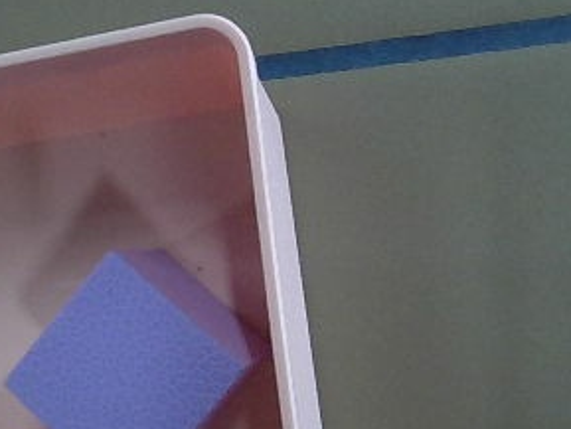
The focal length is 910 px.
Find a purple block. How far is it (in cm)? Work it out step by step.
Pixel: (133, 366)
Edges: (65, 307), (200, 426)
Span in pixels = √((200 − 65)² + (426 − 307)²) = 180 px
Physical span ≈ 6.0 cm
Depth = focal length × physical span / span in pixels = 910 × 6.0 / 180 = 30.3 cm
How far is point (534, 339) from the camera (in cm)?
33.3
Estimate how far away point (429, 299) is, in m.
0.342
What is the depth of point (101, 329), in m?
0.309
